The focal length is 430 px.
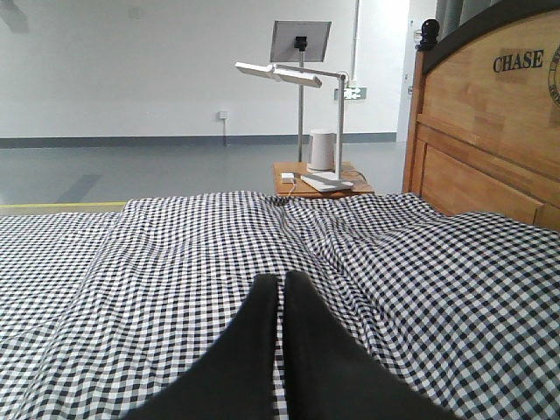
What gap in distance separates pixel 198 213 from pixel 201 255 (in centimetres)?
27.0

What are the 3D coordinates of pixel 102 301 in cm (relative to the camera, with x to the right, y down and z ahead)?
(-35.3, 20.4, 85.1)

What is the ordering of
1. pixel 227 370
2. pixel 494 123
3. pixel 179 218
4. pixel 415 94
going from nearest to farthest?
1. pixel 227 370
2. pixel 494 123
3. pixel 179 218
4. pixel 415 94

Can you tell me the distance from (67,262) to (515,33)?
123.5 centimetres

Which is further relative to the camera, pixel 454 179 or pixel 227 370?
pixel 454 179

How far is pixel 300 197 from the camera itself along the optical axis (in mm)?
1697

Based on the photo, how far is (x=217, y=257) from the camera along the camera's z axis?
1006 mm

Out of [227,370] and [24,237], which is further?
[24,237]

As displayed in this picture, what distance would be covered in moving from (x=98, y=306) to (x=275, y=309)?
0.841 meters

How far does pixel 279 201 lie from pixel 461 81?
2.170 ft

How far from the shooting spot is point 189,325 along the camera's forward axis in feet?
2.503

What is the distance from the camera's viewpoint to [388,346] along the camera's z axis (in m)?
0.774

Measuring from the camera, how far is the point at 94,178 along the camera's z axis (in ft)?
12.008

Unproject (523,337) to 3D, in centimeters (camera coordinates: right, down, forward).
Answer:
(34.7, 20.2, 63.0)

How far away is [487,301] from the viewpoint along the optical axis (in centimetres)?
71.2

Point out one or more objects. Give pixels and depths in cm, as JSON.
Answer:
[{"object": "white lamp", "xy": [298, 78], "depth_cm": 141.0}, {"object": "white cylinder", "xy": [321, 150], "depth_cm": 194.9}]

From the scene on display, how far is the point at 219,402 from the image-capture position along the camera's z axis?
0.198ft

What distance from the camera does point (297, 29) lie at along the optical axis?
2060 mm
